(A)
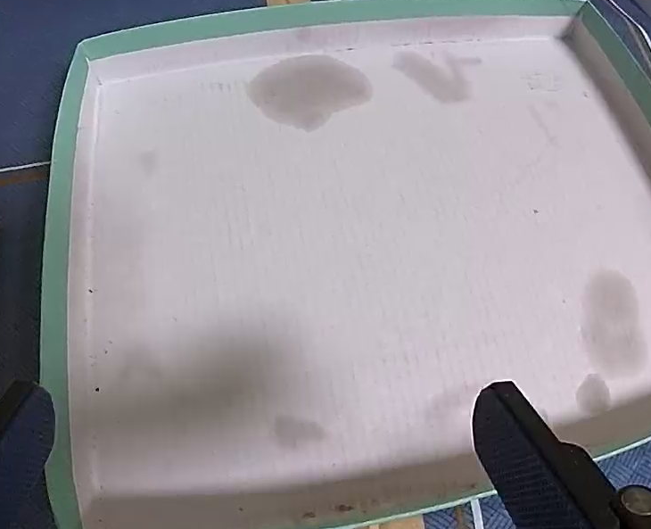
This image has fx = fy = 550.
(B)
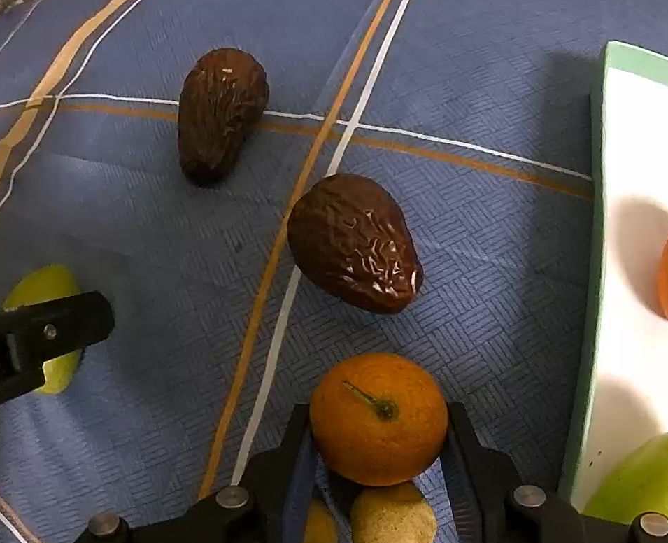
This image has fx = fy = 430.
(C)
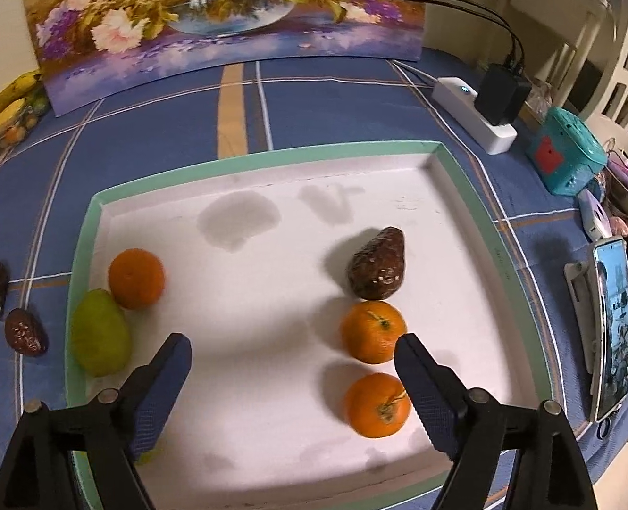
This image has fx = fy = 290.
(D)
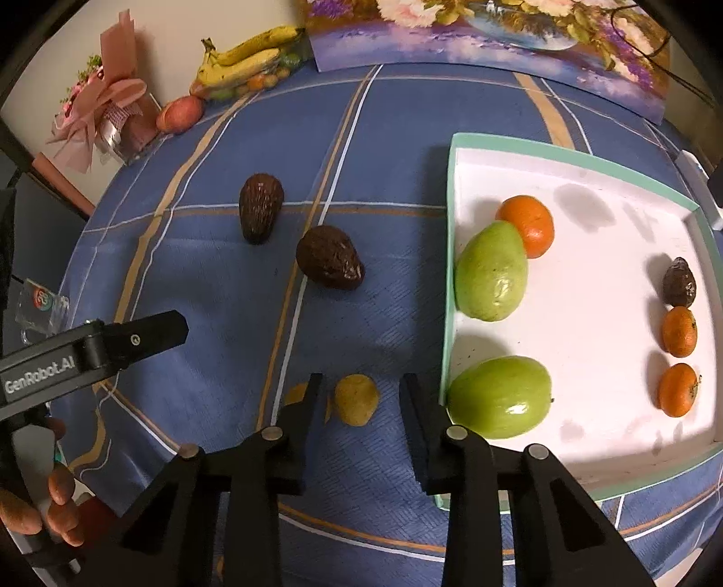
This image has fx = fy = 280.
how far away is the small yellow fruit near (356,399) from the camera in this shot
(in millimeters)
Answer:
129
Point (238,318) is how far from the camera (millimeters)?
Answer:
182
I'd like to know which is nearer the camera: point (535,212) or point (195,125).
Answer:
point (535,212)
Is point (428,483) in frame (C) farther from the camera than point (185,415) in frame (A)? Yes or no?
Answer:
no
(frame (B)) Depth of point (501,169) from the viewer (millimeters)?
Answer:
144
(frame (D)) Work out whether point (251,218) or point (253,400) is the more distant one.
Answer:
point (251,218)
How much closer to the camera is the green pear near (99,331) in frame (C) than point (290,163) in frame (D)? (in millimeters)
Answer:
104
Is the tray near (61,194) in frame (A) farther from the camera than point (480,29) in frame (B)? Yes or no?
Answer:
yes
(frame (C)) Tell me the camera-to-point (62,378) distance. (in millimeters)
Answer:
135
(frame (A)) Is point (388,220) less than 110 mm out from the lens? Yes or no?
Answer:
no
